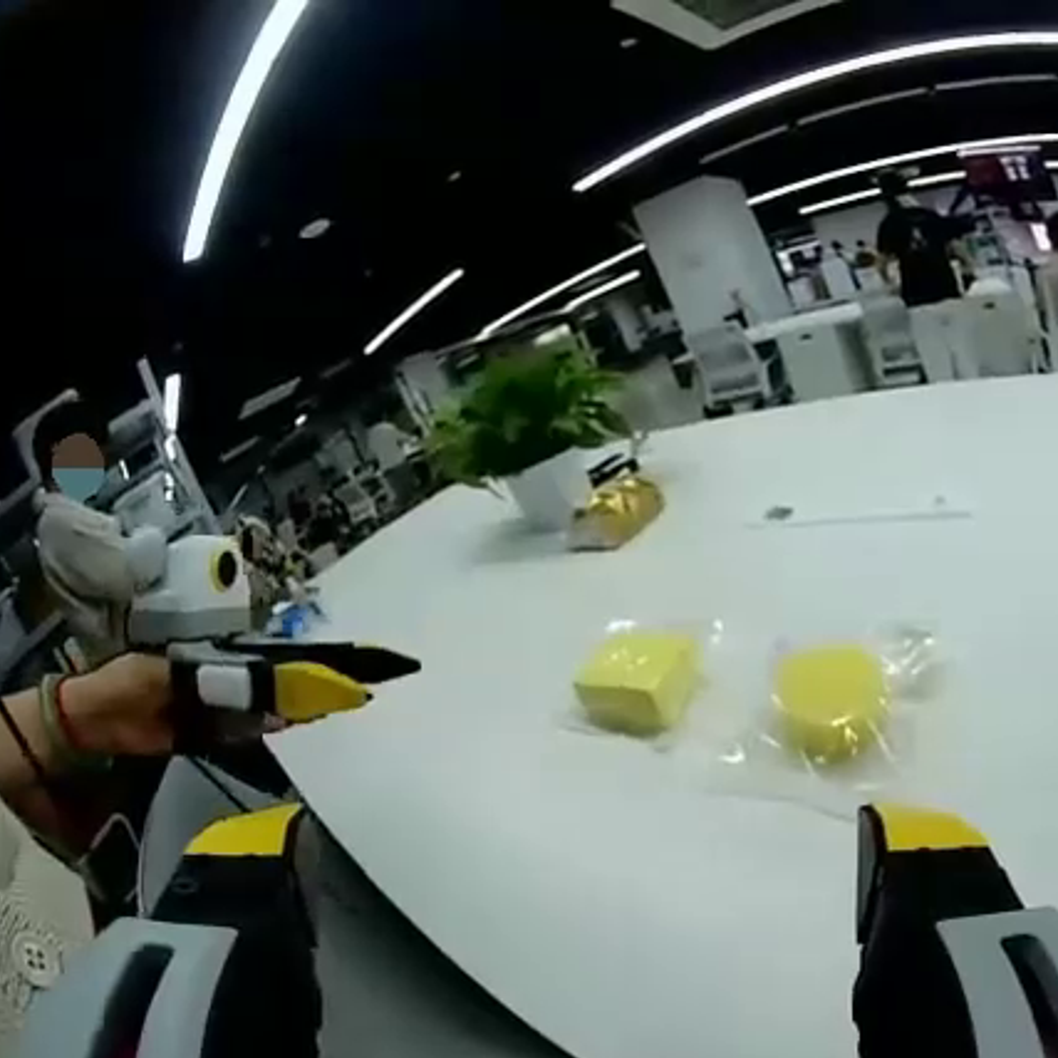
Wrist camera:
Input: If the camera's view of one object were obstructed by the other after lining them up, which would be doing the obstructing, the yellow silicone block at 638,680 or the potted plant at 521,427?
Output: the yellow silicone block
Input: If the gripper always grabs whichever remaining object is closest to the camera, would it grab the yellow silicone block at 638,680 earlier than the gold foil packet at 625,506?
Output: yes
